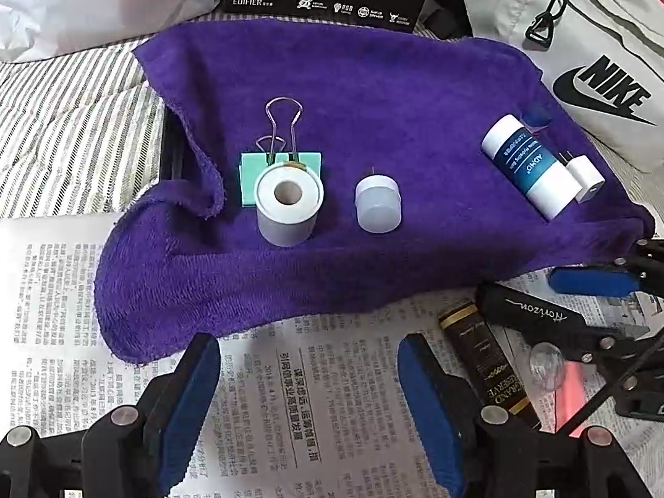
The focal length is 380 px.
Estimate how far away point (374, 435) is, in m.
0.144
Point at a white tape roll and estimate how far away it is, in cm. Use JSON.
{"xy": [289, 208], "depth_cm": 15.8}
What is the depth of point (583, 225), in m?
0.187
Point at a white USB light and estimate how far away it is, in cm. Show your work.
Pixel: (378, 205)
Opposite edges: (355, 205), (401, 203)
Span in the image = √((401 − 355)² + (205 − 203)²) = 46 px
Real span ≈ 2.3 cm
Distance = focal length × real span ÷ span in the image = 380 × 2.3 ÷ 46 = 19.0 cm
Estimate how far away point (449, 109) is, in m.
0.281
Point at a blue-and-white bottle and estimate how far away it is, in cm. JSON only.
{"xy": [532, 167], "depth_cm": 21.8}
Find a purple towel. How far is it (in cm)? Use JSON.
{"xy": [377, 106], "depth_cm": 26.1}
